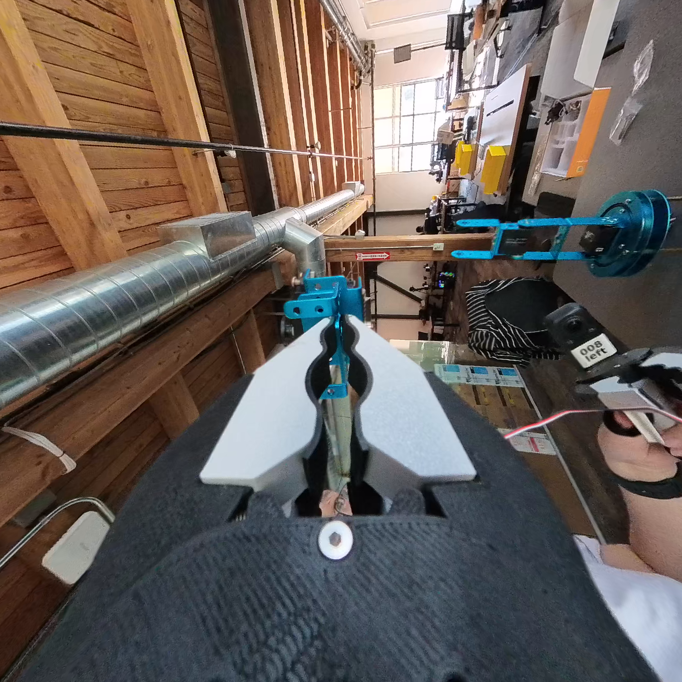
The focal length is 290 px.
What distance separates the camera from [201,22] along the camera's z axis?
2.71 m

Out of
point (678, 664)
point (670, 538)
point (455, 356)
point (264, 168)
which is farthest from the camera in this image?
point (455, 356)

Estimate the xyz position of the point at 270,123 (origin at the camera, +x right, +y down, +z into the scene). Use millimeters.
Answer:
(-984, -3040, 3992)

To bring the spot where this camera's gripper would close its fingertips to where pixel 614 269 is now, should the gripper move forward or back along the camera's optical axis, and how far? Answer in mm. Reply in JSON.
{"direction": "forward", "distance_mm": 267}

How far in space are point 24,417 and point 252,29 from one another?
478.0 cm

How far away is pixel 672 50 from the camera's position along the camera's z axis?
0.42m

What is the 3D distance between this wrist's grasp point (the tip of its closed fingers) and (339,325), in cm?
1.6

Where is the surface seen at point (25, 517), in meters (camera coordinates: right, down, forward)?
(-1.381, 0.772, 1.250)

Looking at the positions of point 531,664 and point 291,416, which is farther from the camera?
point 291,416

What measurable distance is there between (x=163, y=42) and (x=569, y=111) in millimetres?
2722

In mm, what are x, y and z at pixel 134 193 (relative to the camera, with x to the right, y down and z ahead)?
(-1539, -1099, 2136)

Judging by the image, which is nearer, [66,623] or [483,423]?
[66,623]

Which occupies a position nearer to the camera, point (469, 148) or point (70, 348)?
point (70, 348)

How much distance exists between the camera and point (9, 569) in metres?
1.51

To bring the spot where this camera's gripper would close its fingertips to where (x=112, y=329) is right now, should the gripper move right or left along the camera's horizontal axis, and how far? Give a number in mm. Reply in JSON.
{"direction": "left", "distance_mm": 1064}

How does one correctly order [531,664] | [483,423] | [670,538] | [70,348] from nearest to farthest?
[531,664], [483,423], [670,538], [70,348]

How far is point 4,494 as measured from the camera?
108.4 centimetres

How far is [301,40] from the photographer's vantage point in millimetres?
4350

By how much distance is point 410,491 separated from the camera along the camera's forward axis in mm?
62

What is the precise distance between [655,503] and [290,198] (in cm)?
489.6

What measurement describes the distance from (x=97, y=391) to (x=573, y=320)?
187.2cm

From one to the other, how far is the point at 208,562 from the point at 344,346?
0.312ft

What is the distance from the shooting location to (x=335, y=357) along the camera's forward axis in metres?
0.14

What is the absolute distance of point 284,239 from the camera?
10.191ft

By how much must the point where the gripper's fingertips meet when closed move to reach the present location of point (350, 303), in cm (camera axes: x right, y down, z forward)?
(0.7, -0.7, 0.2)

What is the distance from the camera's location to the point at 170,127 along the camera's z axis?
93.17 inches

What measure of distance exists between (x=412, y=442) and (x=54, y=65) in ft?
9.17
